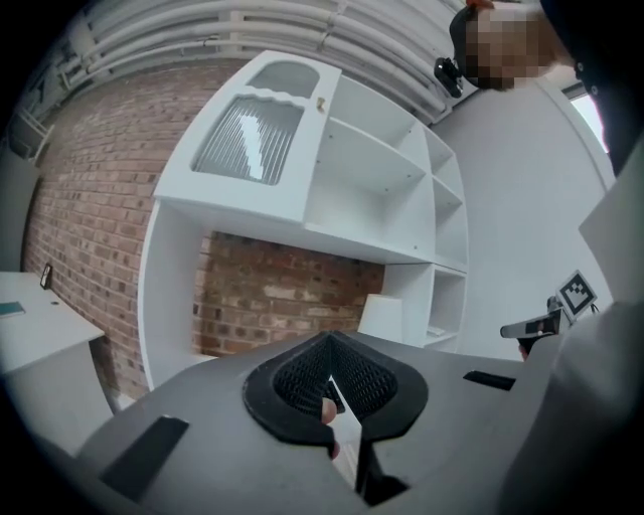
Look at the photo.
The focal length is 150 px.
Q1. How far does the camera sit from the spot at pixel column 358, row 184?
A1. It's roughly 611 millimetres from the lens.

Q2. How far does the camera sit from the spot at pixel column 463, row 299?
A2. It's roughly 496 millimetres from the lens.

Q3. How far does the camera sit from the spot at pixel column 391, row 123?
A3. It's roughly 524 millimetres from the lens.

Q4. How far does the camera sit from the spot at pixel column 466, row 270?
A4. It's roughly 501 millimetres from the lens.

